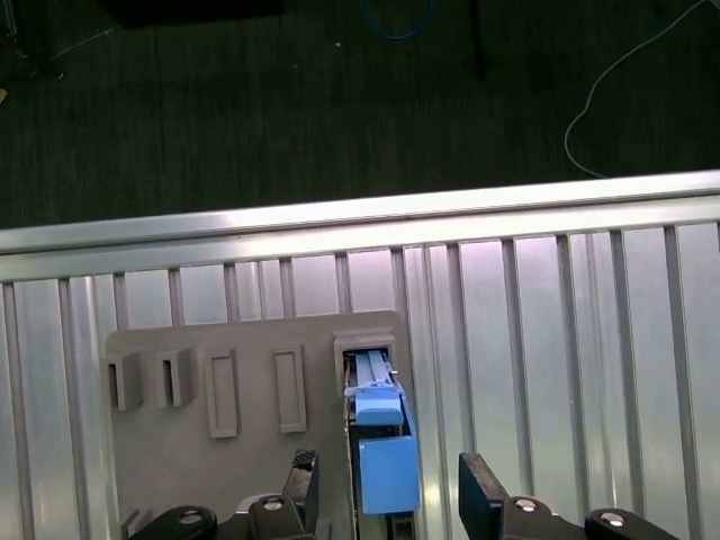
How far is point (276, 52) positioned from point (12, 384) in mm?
1059

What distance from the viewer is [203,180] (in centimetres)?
113.2

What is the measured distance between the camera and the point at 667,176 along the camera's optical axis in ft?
1.044

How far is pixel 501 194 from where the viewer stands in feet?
1.040

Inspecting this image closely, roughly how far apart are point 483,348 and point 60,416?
11.99 inches

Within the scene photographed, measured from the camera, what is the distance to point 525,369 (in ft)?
1.043

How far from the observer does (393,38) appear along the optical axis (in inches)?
45.40

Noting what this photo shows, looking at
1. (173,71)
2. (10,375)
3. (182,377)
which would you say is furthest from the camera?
(173,71)

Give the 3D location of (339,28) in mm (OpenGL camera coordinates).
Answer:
(-56, 643, -1150)

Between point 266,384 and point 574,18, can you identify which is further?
point 574,18

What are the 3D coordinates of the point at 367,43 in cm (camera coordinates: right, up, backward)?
(1.8, 60.5, -115.1)

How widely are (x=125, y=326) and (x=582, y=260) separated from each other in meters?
0.331

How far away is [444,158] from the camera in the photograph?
114.6 cm

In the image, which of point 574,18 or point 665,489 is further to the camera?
point 574,18

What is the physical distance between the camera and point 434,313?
1.044 ft

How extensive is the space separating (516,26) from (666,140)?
0.496 metres

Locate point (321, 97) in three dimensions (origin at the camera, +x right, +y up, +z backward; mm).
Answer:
(-102, 461, -1145)

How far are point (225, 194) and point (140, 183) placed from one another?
0.222 m

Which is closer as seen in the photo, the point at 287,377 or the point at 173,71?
the point at 287,377

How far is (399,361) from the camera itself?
0.312 metres

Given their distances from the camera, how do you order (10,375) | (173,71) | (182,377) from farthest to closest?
1. (173,71)
2. (10,375)
3. (182,377)

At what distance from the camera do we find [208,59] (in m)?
1.138

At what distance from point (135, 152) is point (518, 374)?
1135mm
